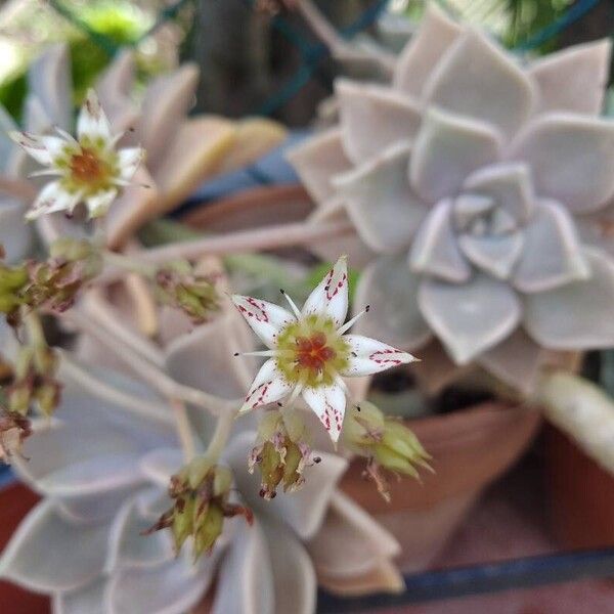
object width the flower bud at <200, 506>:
0.9 centimeters
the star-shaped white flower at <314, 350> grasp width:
1.8 centimeters
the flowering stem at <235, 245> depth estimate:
17.2 centimeters
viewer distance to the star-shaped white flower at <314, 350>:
12.0 centimeters
